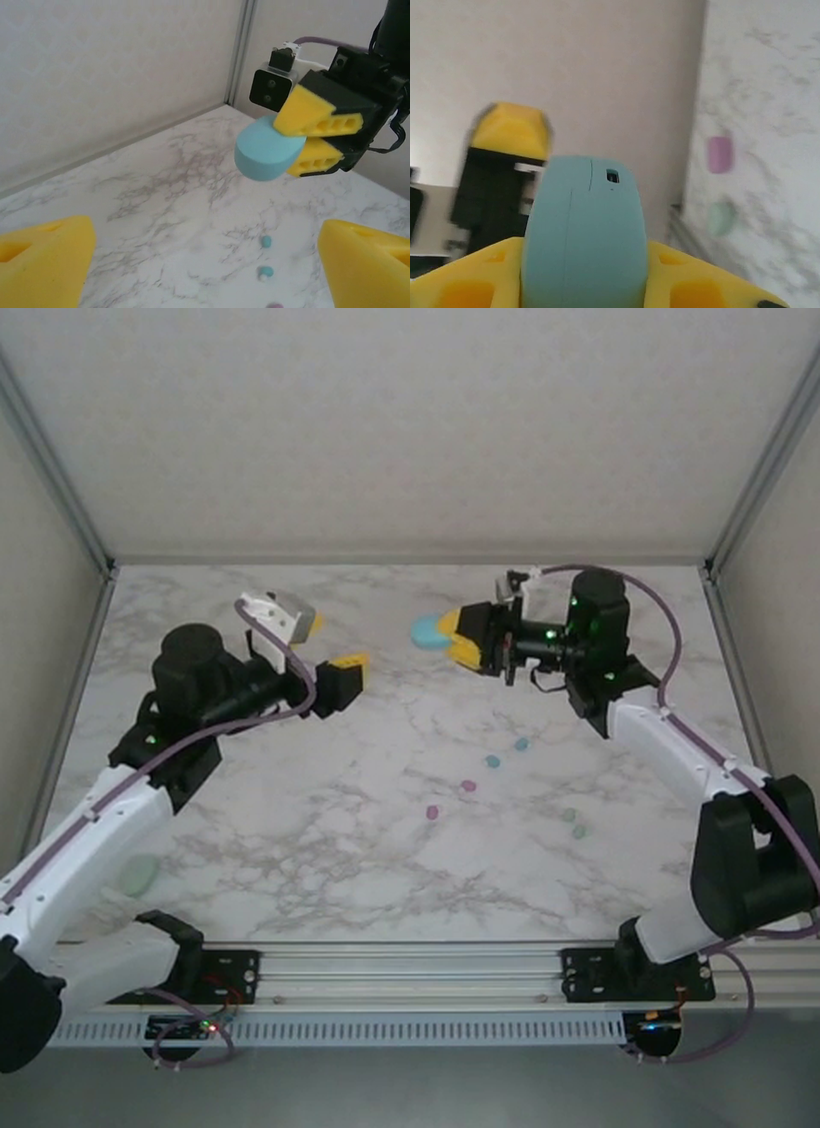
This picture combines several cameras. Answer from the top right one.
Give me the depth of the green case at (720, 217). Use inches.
Its depth is about 22.0 in.

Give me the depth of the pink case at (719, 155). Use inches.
Its depth is about 22.3 in.

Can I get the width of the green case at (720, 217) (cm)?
Somewhere near 4.4 cm.

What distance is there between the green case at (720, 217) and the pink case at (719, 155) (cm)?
Around 9.5 cm, point to point.

